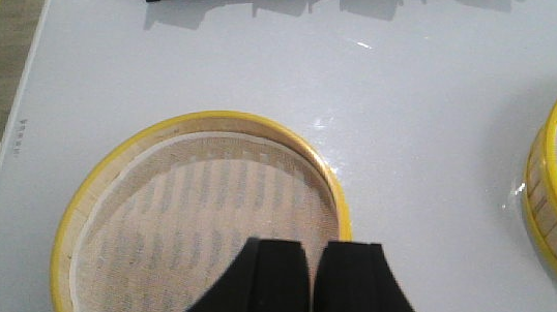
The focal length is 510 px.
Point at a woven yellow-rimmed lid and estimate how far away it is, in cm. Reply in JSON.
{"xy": [160, 217], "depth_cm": 43.0}
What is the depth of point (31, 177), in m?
0.487
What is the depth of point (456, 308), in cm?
39.0
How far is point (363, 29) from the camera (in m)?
0.535
